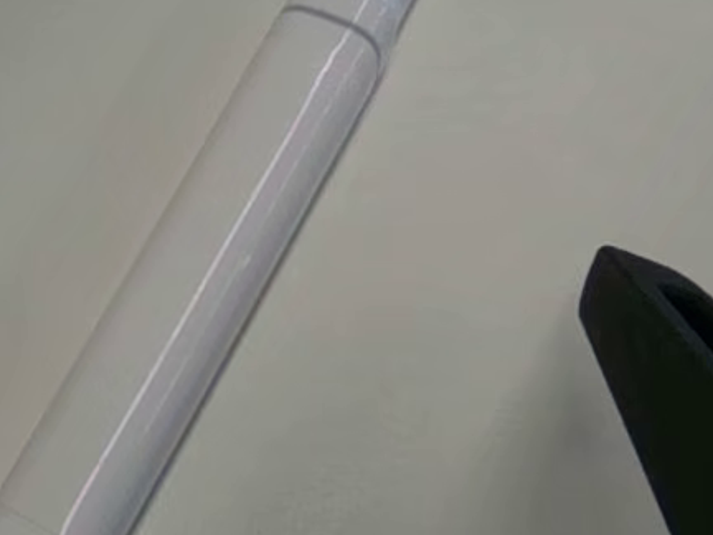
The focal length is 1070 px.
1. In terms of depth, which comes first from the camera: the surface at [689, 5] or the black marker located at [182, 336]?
black marker located at [182, 336]
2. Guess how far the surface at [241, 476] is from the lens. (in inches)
5.7
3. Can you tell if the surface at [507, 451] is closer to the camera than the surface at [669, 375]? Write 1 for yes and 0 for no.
0
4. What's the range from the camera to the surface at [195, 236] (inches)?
5.6
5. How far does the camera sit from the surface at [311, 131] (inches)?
6.0
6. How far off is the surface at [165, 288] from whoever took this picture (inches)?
5.4
